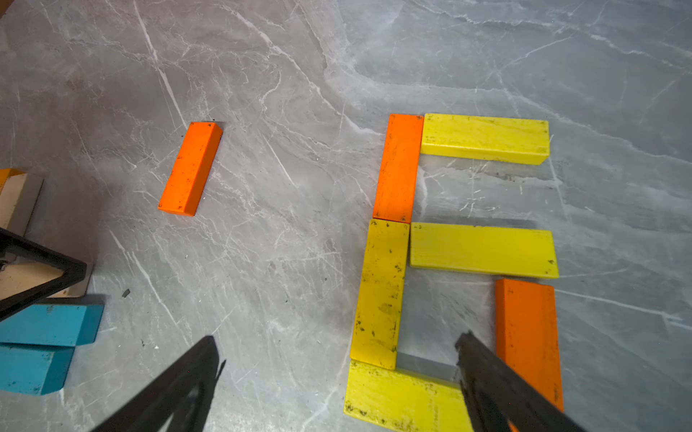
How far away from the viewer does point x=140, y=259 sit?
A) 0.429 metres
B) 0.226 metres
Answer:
B) 0.226 metres
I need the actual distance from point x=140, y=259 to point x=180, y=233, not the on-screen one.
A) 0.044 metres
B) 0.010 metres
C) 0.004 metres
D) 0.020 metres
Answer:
A) 0.044 metres
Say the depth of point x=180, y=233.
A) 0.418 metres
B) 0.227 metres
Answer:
B) 0.227 metres
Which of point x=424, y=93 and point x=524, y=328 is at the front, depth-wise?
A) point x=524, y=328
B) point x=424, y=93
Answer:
A) point x=524, y=328
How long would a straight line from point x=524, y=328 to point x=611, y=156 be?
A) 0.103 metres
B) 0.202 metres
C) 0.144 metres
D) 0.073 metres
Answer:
C) 0.144 metres
